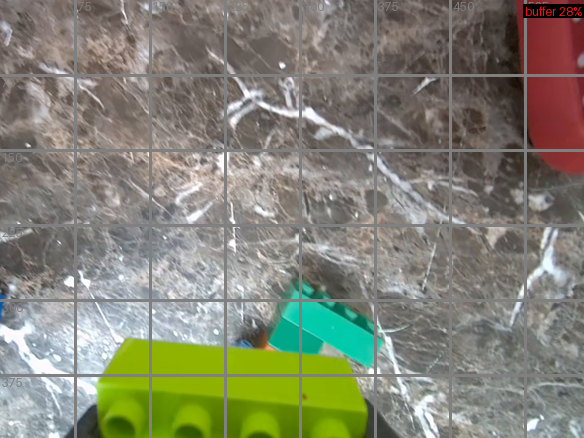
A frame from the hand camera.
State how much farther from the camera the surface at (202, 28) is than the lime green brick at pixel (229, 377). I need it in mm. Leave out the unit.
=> 166
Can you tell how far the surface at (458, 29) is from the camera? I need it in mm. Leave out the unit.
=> 268
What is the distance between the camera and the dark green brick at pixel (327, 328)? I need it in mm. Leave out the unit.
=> 225
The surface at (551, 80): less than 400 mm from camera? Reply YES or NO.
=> YES
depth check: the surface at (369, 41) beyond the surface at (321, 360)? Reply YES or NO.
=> YES
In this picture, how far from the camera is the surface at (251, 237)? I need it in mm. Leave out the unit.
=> 251
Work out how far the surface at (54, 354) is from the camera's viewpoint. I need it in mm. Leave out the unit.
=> 233
